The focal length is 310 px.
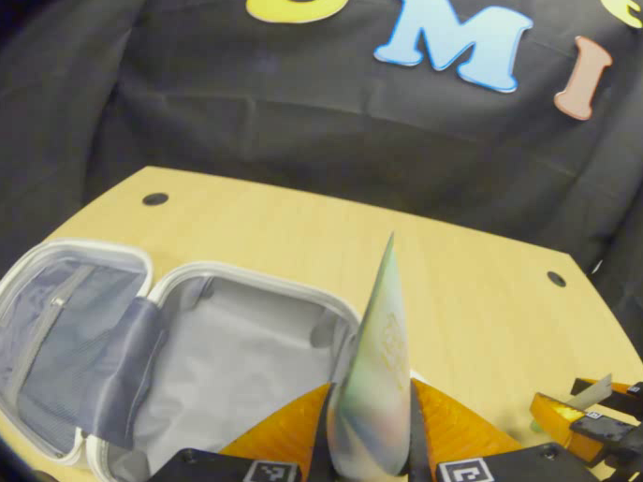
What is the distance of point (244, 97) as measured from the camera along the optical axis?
832 mm

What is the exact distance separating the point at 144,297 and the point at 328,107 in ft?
2.494

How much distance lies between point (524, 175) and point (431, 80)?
0.449 meters

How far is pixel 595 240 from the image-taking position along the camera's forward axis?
79.5 centimetres

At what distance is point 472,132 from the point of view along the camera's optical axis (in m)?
0.748

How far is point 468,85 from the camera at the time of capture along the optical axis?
672 mm

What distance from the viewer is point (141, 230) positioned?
51.0 centimetres

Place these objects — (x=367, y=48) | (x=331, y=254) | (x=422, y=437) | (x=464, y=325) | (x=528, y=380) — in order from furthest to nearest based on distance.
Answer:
(x=367, y=48), (x=331, y=254), (x=464, y=325), (x=528, y=380), (x=422, y=437)

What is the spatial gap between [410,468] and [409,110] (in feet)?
2.922

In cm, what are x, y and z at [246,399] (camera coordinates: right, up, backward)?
(-9.0, -19.3, -28.0)

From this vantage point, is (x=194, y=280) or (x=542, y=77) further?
(x=542, y=77)

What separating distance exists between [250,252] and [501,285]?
503 millimetres

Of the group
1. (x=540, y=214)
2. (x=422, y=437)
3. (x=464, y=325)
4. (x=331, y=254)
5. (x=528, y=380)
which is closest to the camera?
(x=422, y=437)

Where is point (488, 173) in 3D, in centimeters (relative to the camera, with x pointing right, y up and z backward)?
(50.9, 24.7, -80.8)

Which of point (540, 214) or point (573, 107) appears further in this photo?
point (540, 214)

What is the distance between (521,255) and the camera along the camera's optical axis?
666 millimetres

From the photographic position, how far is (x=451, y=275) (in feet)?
1.782

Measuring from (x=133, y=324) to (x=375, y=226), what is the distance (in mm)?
533

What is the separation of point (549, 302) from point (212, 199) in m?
0.801

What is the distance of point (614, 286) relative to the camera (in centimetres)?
66.9

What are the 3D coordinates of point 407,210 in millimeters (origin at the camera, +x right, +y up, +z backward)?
(277, 116, -938)

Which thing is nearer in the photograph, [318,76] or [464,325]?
[464,325]

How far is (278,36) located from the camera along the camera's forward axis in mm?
701
